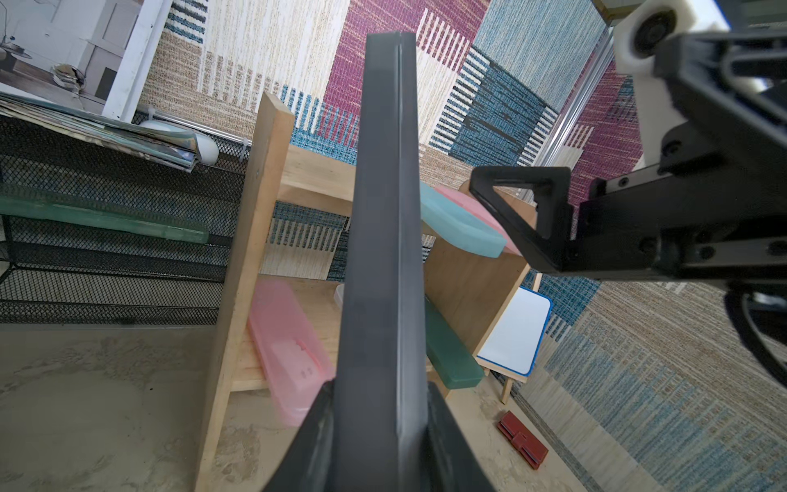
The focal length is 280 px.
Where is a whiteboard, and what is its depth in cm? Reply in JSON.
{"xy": [509, 349], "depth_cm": 72.8}
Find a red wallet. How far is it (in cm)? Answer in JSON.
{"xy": [534, 452], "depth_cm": 62.1}
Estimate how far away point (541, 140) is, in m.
0.82
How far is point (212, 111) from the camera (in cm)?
46.7
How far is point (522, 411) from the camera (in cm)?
76.0
